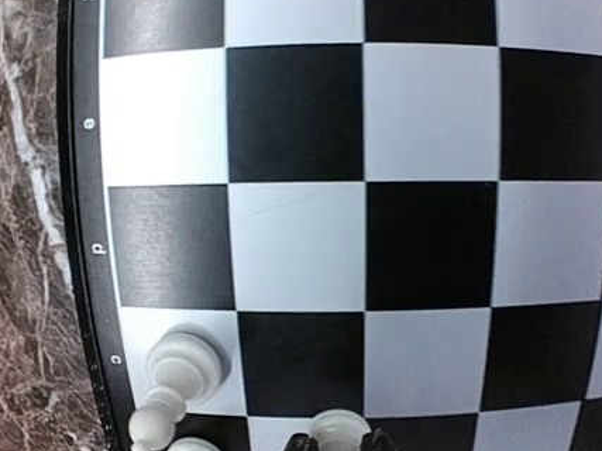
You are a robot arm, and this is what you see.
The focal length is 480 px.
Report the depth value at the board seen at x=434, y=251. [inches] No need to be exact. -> That's 4 in.
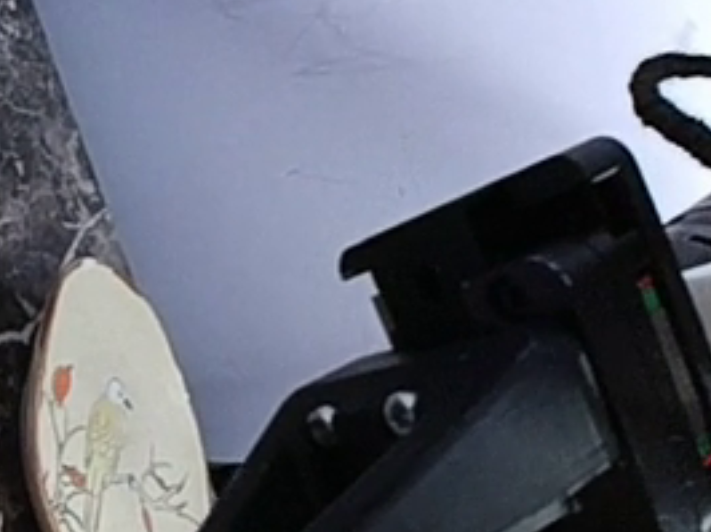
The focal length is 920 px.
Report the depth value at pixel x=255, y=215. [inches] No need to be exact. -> That's 25 in.
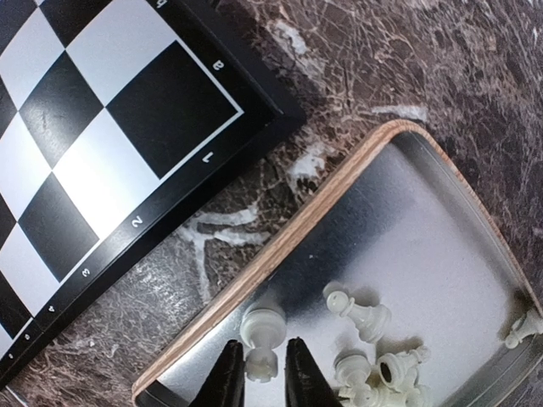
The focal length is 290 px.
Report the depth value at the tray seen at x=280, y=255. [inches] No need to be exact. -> That's 4 in.
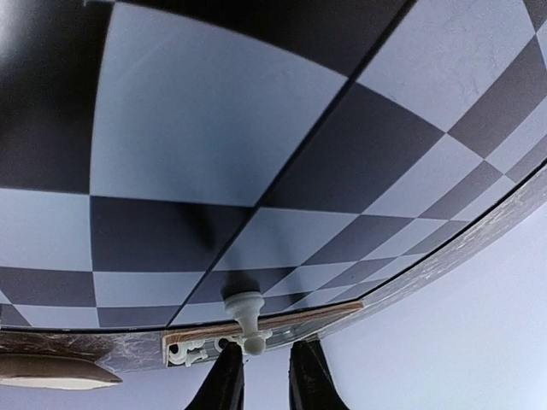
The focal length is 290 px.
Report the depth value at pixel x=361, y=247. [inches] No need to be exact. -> That's 4 in.
